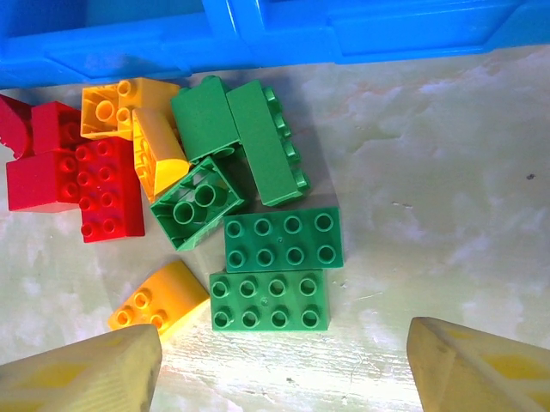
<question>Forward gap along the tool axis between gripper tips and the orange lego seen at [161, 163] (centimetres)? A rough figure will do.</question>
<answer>9 centimetres</answer>
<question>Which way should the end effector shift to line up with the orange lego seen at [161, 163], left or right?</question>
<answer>left</answer>
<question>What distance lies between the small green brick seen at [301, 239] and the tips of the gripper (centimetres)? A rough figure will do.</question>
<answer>9 centimetres</answer>
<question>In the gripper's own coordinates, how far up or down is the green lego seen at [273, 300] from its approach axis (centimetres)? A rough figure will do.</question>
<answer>down 5 centimetres</answer>
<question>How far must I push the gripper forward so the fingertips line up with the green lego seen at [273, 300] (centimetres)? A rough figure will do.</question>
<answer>7 centimetres</answer>
